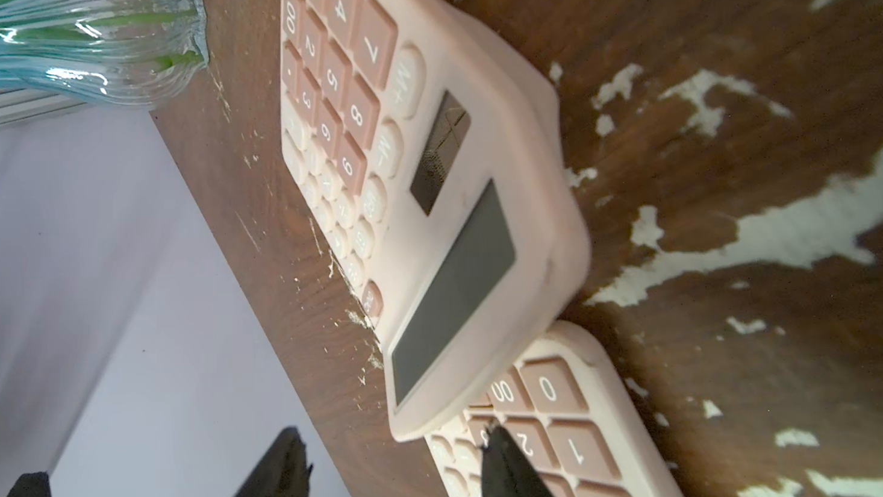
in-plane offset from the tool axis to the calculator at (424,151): 1 centimeter to the right; 6 centimeters up
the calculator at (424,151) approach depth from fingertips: 4 centimeters
